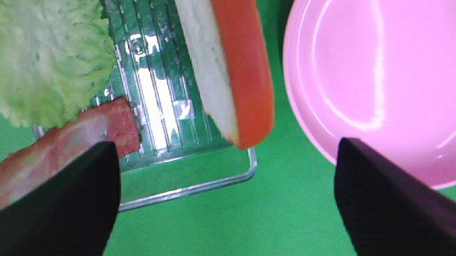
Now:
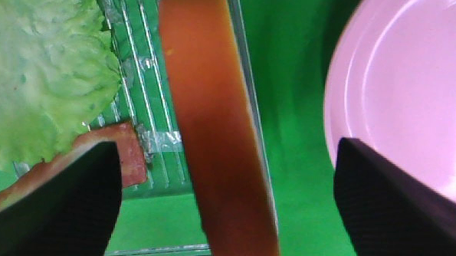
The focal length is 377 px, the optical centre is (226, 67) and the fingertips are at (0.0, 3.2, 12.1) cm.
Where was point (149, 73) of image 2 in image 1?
[139, 56]
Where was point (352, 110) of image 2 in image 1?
[303, 74]
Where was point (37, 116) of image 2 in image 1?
[50, 89]
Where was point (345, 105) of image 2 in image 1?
[298, 68]
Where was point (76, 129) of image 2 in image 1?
[80, 103]
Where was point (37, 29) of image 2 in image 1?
[47, 17]
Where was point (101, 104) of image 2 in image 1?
[100, 82]
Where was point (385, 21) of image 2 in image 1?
[319, 2]
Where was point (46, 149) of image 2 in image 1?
[58, 117]
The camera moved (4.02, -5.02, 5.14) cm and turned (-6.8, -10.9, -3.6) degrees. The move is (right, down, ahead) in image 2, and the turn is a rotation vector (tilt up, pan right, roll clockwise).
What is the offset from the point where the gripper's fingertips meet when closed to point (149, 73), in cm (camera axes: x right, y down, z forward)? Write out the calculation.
In image 1: (139, 56)
Lens distortion: small
Without the rotation = (139, 56) rotated by (6.8, 10.9, 3.6) degrees = (214, 8)
Disparity in x = 214 - 149 = 65 px
Pixels from centre = 214 - 226 = -12 px
Depth = (focal length * move right - pixels from centre * move ahead) / disparity = (377 * 4.02 - (-12) * 5.14) / 65 = (1515.54 - (-61.68)) / 65 = 1577.22 / 65 = 24.3 cm
Right of the camera = (x - centre x) * depth / focal length = (149 - 226) * 24.3 / 377 = -5.0 cm
Down from the camera = (y - centre y) * depth / focal length = (73 - 67) * 24.3 / 377 = 0.4 cm
Offset = (right, down, depth) - fingertips = (-5.0, 0.4, 24.3) - (0.0, 3.2, 12.1) = (-5.0, -2.8, 12.2) cm
Would closing now pinch that exact spot? no
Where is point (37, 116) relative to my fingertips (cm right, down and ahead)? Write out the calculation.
In image 1: (50, 89)
Lens distortion: small
Without the rotation = (50, 89) rotated by (6.8, 10.9, 3.6) degrees = (131, 36)
Disparity in x = 131 - 37 = 94 px
Pixels from centre = 131 - 226 = -95 px
Depth = (focal length * move right - pixels from centre * move ahead) / disparity = (377 * 4.02 - (-95) * 5.14) / 94 = (1515.54 - (-488.3)) / 94 = 2003.84 / 94 = 21.3 cm
Right of the camera = (x - centre x) * depth / focal length = (37 - 226) * 21.3 / 377 = -10.7 cm
Down from the camera = (y - centre y) * depth / focal length = (116 - 67) * 21.3 / 377 = 2.8 cm
Offset = (right, down, depth) - fingertips = (-10.7, 2.8, 21.3) - (0.0, 3.2, 12.1) = (-10.7, -0.4, 9.2) cm
Would closing now pinch that exact spot? no
